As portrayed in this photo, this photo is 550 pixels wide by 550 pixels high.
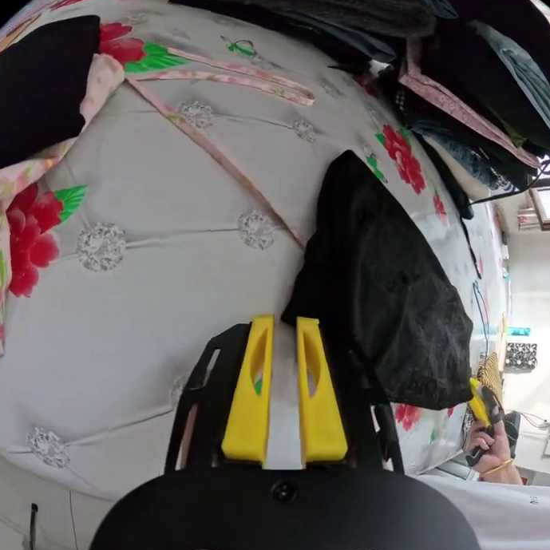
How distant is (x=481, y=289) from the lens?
0.58 meters

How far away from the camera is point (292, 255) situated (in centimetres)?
18.5

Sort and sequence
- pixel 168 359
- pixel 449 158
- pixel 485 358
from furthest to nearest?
pixel 485 358 > pixel 449 158 > pixel 168 359

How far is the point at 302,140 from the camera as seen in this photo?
0.21 metres

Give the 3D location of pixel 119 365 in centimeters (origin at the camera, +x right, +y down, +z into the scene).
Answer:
(-9.4, 4.9, 10.8)

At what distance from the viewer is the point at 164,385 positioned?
11.8cm

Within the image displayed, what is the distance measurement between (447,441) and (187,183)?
2.406 feet

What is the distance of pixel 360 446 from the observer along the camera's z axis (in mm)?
51

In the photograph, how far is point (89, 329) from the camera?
0.10 m

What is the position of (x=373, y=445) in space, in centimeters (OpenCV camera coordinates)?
(3.0, 5.1, 5.0)

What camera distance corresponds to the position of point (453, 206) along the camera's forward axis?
0.47 m

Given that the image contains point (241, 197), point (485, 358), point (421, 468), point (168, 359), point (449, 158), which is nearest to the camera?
point (168, 359)

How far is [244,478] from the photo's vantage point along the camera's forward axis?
1.59 inches

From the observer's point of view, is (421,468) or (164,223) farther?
(421,468)

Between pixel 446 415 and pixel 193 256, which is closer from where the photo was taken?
pixel 193 256

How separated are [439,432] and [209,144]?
0.62 metres

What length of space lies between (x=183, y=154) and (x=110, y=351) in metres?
0.14

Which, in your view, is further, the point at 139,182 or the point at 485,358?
the point at 485,358

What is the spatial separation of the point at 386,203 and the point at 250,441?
0.888 feet

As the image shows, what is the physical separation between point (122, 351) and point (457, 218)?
2.311ft

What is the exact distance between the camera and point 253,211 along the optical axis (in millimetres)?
173

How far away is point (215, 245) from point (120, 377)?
105mm

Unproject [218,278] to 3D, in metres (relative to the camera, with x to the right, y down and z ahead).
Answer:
(-0.039, 0.002, 0.151)
